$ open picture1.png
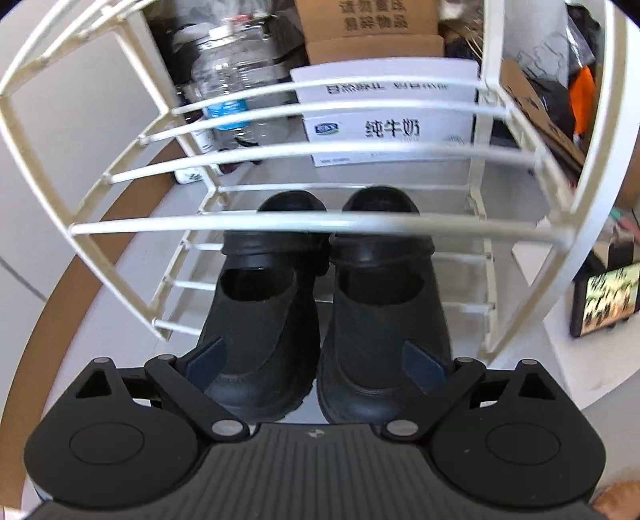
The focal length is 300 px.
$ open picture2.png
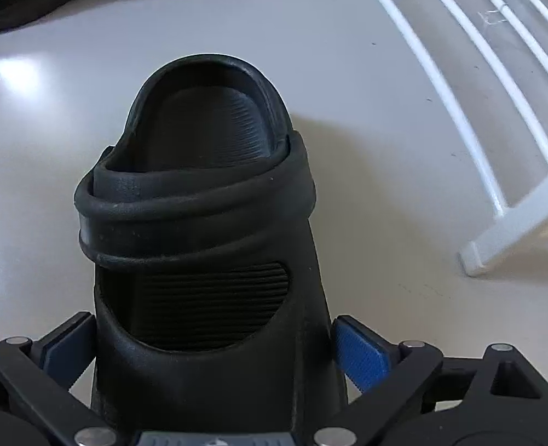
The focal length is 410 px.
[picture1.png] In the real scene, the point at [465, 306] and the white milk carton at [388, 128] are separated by 12 inches, point to point.
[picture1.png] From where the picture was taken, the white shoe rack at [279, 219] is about 6 inches away.
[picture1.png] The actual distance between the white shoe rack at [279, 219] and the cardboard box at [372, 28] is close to 22 inches.
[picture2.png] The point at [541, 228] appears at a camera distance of 6 inches.
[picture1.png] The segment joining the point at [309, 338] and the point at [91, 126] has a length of 19 inches.
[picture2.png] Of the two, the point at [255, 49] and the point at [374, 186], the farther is the point at [255, 49].
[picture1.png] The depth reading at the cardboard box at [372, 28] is 17 inches.
